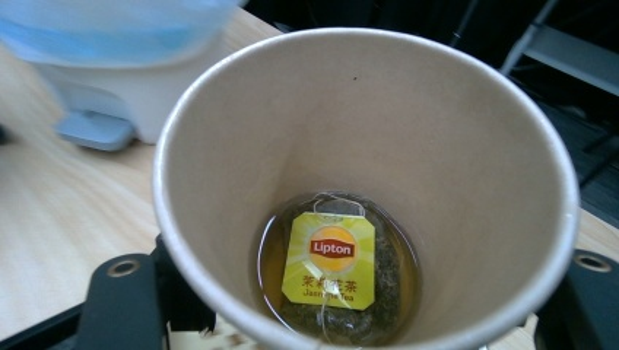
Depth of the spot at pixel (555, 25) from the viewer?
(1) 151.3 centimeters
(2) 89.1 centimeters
1

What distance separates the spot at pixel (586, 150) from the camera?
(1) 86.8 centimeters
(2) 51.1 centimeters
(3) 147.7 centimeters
3

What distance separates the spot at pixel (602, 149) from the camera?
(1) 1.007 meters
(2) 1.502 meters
2

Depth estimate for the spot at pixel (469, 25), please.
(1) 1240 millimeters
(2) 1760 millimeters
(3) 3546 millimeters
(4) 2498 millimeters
2

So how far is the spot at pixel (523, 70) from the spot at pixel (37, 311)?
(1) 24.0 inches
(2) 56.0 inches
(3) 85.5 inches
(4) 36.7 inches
3

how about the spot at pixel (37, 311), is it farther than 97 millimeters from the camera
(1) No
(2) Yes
2

